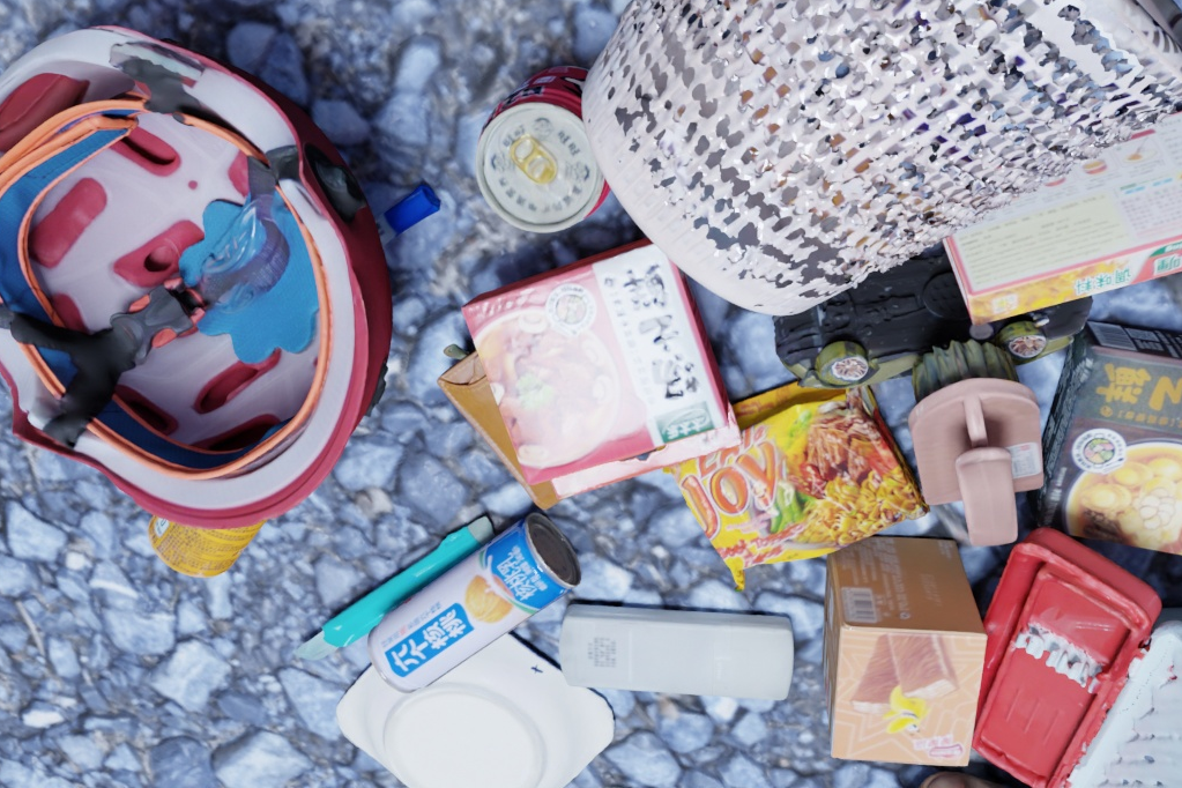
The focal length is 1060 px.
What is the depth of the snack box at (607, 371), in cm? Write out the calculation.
Edge pixels: (448, 396), (698, 311)
Physical size: about 14.0 cm
Size in the image = sqrt((698 - 448)^2 + (396 - 311)^2) = 264 px
Distance = focal length * physical size / size in the image = 1060 * 14.0 / 264 = 56.2 cm
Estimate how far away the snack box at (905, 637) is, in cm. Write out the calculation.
Edge pixels: (905, 537), (905, 764)
Physical size: about 13.3 cm
Size in the image = 764 - 537 = 227 px
Distance = focal length * physical size / size in the image = 1060 * 13.3 / 227 = 62.1 cm
